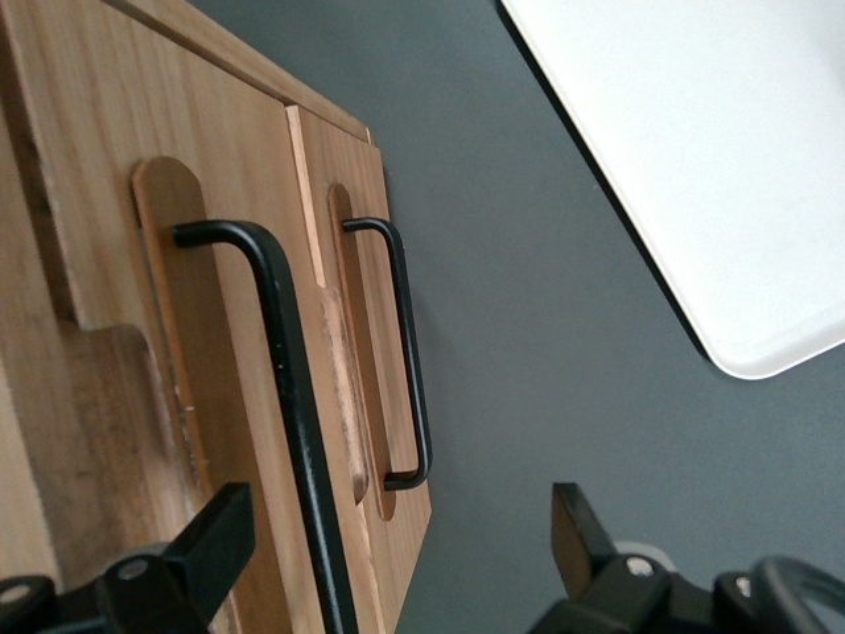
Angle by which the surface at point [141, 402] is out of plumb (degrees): 1
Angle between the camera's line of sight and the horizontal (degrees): 74
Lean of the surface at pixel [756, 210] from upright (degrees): 89
